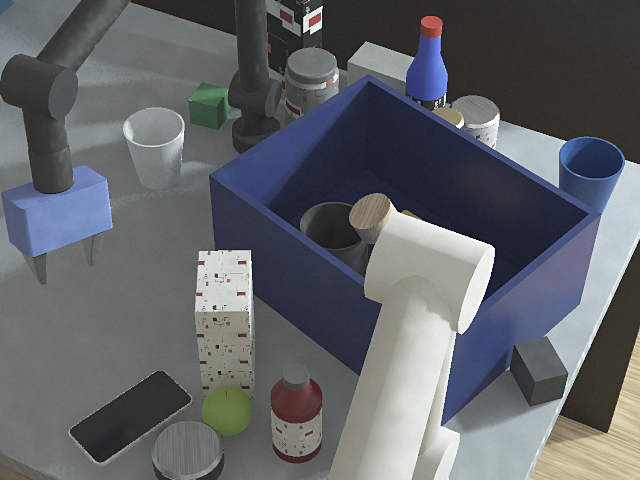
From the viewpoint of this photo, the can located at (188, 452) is 1.41 m away.
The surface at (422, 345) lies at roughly 1.07 m from the camera.
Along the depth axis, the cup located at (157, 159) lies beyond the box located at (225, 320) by 0.33 m.
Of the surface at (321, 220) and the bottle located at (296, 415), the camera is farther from the surface at (321, 220).
